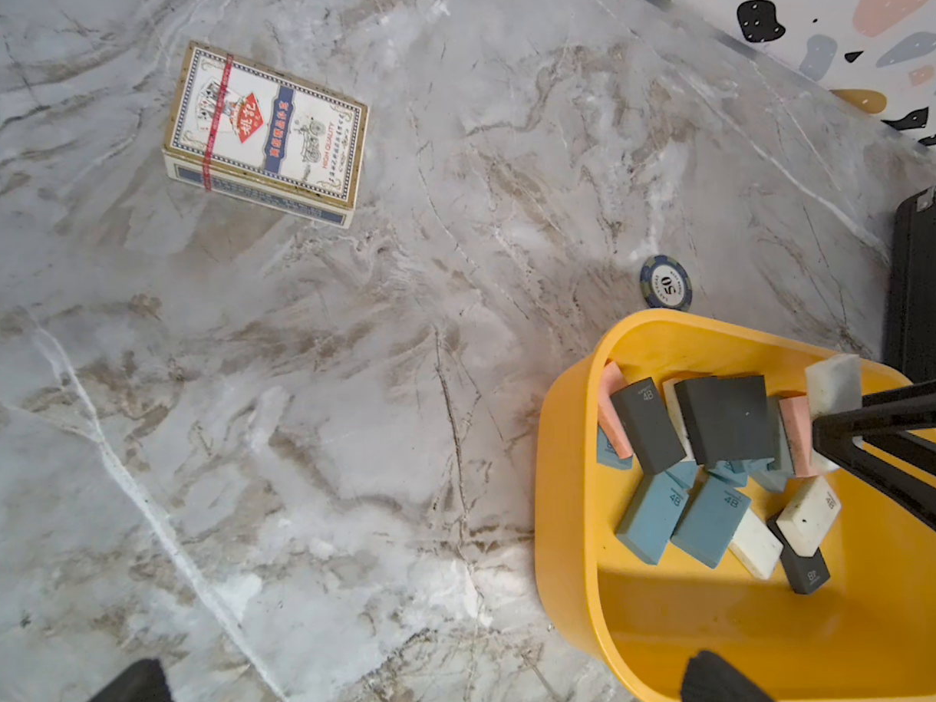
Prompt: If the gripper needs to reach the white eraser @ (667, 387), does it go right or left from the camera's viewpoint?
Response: right

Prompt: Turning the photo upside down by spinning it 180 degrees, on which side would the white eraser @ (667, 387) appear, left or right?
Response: left

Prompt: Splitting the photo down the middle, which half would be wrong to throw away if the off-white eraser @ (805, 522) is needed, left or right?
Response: right

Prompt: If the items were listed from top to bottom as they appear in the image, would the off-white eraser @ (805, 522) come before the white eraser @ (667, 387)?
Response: no

